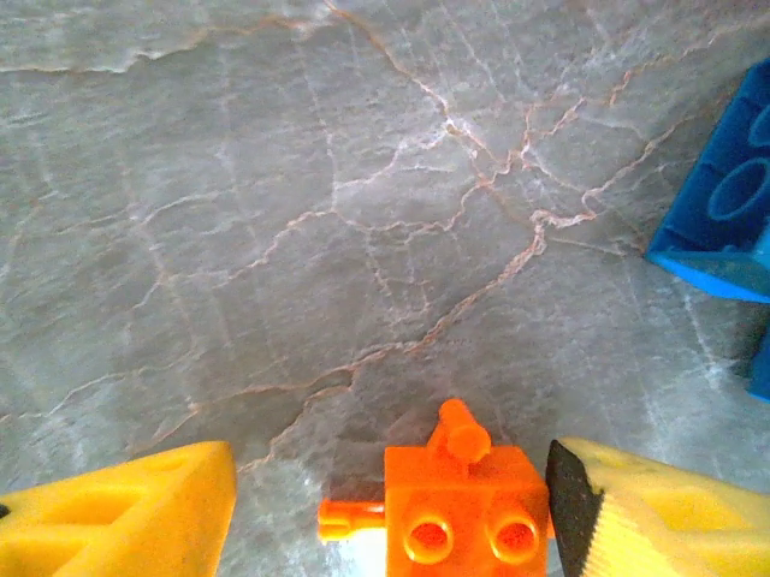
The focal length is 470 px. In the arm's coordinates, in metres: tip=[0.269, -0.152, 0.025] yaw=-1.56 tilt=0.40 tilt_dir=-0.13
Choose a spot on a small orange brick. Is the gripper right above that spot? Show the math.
Small orange brick: pixel (463, 511)
Where the gripper would land: (383, 450)
Error right in the image ≈ 0.014 m
Error up in the image ≈ -0.008 m
Image right, in the arm's axes = (cos(yaw), sin(yaw)) = (cos(-1.56), sin(-1.56)) = (0.011, -1.000)
Image up, in the arm's axes = (-sin(yaw), cos(yaw)) = (1.000, 0.011)
Move = error right · image right + error up · image up = 0.014 · (0.011, -1.000) + (-0.008) · (1.000, 0.011) = (-0.008, -0.014) m
Target = tip + move = (0.269, -0.152) + (-0.008, -0.014) = (0.261, -0.166) m
Distance to move = √((-0.008)² + (-0.014)²) = 0.016 m
Lined up (within 0.02 m)? 0.016 < 0.02, so yes
